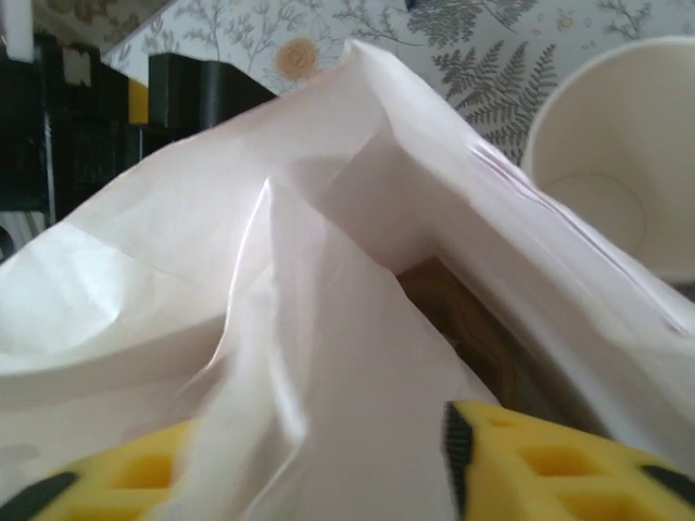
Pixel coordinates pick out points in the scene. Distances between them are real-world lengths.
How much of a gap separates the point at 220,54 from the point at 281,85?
0.08 metres

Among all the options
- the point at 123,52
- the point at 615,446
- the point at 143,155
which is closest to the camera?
the point at 615,446

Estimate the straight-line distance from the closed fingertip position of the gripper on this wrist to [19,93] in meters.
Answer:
0.14

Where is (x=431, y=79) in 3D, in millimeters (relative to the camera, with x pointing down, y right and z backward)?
(-144, 64, -336)

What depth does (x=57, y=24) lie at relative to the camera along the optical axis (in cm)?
44.9

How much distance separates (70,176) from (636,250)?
0.26 meters

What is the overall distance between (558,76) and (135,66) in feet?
1.29

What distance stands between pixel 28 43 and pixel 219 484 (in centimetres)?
13.9

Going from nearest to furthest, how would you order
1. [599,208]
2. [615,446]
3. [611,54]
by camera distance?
[615,446]
[611,54]
[599,208]

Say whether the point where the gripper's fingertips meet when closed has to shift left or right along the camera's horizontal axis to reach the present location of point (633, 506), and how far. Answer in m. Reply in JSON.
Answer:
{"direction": "right", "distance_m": 0.038}

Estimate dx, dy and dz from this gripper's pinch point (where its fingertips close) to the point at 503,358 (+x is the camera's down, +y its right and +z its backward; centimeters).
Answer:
(2.4, 9.1, -16.1)

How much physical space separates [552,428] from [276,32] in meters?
0.40

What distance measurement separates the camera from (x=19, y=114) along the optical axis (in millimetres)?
129

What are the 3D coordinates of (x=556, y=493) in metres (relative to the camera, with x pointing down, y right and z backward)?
(0.032, 0.028, -0.057)

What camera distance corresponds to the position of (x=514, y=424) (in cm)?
7.7

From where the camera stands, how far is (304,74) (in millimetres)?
370

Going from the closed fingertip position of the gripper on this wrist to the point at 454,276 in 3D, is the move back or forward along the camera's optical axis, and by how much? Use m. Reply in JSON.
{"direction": "forward", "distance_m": 0.167}

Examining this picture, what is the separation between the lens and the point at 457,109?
32.8cm

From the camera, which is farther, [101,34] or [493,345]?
[101,34]

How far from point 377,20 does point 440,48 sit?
6.3cm

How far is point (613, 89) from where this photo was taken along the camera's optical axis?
16.1cm

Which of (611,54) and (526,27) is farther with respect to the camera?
(526,27)

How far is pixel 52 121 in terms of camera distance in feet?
0.38

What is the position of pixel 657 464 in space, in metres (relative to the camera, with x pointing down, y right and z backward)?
(0.031, 0.046, -0.064)

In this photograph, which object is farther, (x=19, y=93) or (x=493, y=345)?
(x=493, y=345)

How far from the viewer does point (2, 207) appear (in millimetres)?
139

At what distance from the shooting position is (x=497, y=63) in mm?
324
